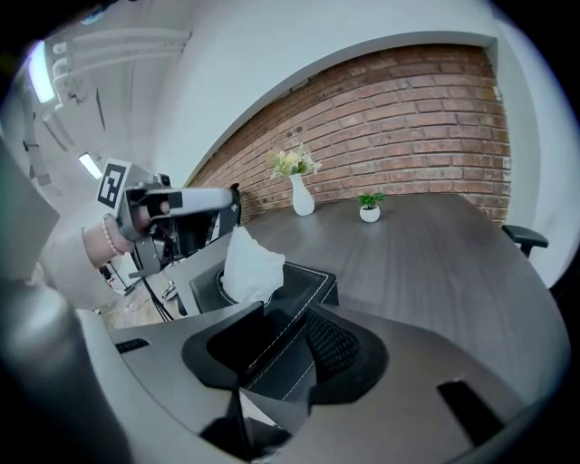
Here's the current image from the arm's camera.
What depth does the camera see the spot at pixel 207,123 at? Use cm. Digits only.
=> 81.7
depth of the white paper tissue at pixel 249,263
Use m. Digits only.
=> 0.129
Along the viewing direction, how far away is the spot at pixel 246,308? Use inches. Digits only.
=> 3.7
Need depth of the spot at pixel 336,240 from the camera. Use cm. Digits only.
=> 37.6
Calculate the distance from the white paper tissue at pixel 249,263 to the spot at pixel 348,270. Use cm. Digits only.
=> 21.1
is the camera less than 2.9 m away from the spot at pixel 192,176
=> yes
